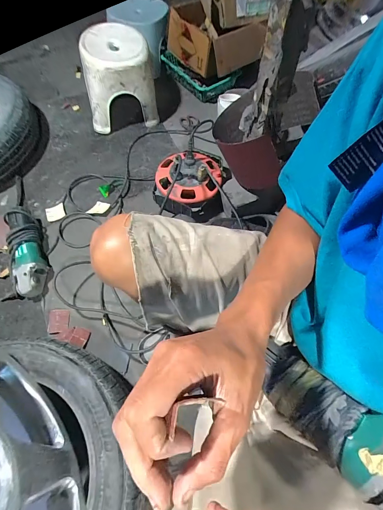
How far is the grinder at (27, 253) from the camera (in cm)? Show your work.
Edges: (22, 208), (33, 299)
Actual size ≈ 26.0 cm
Apparent size = sqrt((33 - 22)^2 + (299 - 208)^2) = 92 px
Focal length ≈ 280 px
Depth = focal length * actual size / apparent size = 280 * 26.0 / 92 = 79.1 cm
